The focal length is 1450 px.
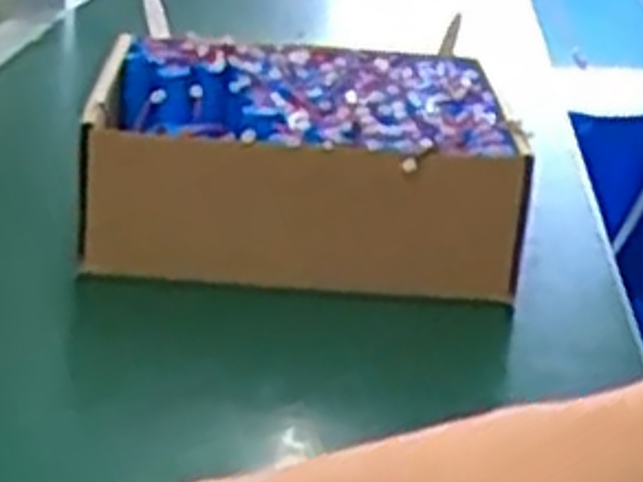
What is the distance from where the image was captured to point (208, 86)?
0.734 meters

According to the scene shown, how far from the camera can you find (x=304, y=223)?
634 mm

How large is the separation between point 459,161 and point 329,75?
0.410ft

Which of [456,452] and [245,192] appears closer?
[456,452]

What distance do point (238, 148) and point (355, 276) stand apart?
0.078m

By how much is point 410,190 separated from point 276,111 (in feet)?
0.306

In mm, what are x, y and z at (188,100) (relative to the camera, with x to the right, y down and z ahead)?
(-66, -70, 715)

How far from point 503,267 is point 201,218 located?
5.66 inches

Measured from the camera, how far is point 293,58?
770 mm

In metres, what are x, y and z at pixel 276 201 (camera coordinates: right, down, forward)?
(-0.020, -0.017, 0.631)

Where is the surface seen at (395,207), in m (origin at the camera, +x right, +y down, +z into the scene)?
(0.033, -0.015, 0.645)

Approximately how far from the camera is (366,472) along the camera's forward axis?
0.950 feet

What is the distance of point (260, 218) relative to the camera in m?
0.627

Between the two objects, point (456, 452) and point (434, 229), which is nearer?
point (456, 452)

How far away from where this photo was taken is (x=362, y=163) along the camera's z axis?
641 mm

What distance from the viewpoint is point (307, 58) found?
2.522 feet

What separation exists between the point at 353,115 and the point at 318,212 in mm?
67

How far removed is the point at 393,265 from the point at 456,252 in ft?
0.098

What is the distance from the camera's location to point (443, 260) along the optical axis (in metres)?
0.660

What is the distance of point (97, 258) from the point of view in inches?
24.77

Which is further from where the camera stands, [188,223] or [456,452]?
[188,223]
